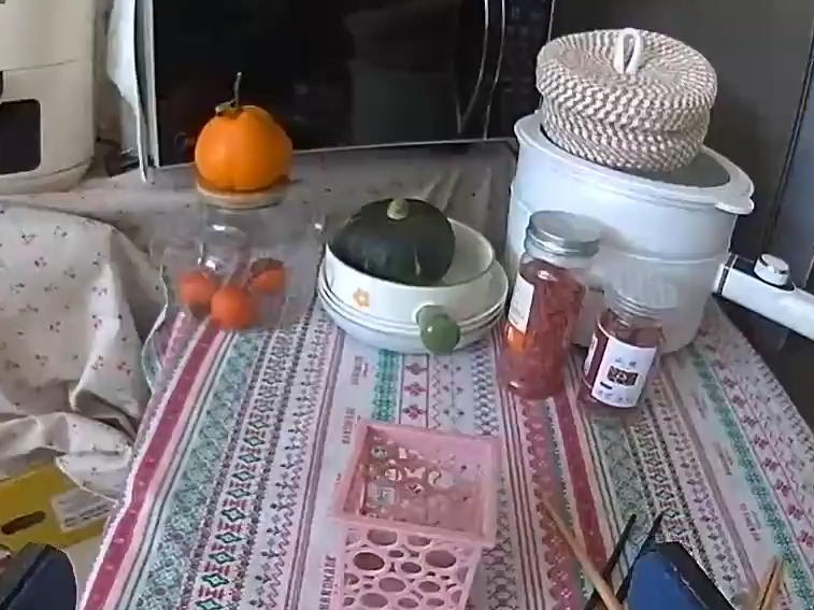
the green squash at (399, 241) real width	10 centimetres
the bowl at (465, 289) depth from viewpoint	55 centimetres
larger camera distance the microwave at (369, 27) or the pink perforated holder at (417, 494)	The microwave
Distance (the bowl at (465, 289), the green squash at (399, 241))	7 centimetres
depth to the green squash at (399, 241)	56 centimetres
